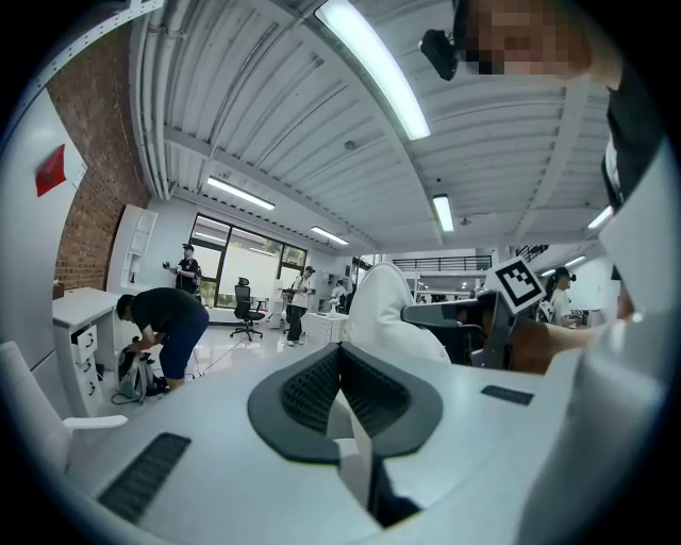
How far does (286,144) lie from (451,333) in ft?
7.449

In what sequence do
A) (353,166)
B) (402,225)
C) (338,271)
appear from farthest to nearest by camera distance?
1. (338,271)
2. (402,225)
3. (353,166)

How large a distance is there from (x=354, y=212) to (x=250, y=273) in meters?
2.984

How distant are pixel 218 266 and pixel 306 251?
8.713 ft

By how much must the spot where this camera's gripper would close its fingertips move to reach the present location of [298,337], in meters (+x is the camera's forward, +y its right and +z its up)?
(2.938, -0.781, -1.355)

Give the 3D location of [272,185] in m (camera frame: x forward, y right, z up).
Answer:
(2.241, -0.989, 1.283)

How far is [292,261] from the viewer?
4.866m

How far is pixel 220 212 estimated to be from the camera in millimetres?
3225

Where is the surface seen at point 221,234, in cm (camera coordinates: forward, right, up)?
(334.7, -275.8, 80.8)

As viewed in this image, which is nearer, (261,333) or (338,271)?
(261,333)

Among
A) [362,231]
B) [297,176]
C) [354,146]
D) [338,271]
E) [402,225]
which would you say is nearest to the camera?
[354,146]

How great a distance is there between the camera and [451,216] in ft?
6.661

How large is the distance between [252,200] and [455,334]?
283.3cm

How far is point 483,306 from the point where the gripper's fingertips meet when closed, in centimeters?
17.5

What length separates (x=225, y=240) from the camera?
340.2 cm

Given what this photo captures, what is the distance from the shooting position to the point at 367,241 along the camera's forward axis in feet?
13.962

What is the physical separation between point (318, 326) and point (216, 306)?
2.698m

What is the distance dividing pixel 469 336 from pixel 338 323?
7.299 feet

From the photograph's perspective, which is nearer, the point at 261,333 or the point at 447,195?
the point at 447,195

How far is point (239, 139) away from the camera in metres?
1.494

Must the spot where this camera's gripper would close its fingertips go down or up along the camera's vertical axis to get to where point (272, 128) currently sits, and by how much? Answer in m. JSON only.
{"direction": "up", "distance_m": 1.610}

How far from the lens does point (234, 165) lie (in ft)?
5.814

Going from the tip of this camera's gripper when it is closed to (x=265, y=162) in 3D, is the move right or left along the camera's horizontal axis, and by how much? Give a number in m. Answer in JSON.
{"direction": "left", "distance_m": 1.008}

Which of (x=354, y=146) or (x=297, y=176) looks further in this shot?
(x=297, y=176)

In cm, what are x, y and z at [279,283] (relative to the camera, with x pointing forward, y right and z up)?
(396.7, -146.9, -39.4)

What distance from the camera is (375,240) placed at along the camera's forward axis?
4421 mm

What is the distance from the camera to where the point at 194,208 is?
2.700 metres
